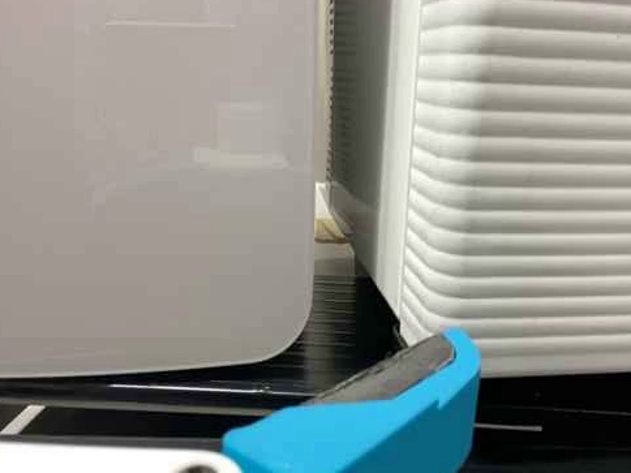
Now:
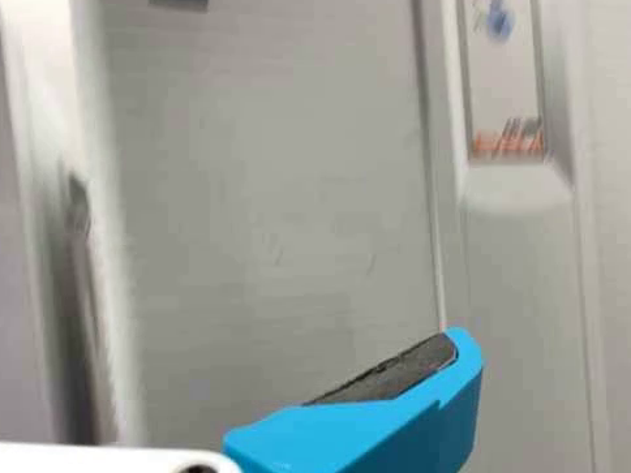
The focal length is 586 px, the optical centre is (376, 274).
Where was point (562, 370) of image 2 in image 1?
out of view
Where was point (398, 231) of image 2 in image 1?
out of view
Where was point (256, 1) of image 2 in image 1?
out of view
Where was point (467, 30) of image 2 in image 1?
out of view
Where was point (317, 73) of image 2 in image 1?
out of view
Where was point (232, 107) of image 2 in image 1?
out of view
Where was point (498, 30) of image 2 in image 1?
out of view
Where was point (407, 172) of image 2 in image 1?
out of view
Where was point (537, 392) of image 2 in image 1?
out of view
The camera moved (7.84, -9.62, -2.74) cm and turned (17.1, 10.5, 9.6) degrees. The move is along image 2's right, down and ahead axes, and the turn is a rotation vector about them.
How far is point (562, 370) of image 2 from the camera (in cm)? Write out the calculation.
In image 1: out of view, so can't triangulate
Depth by eye: about 21.1 cm
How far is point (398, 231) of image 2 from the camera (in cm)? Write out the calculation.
In image 1: out of view, so can't triangulate
Depth by eye: about 19.6 cm
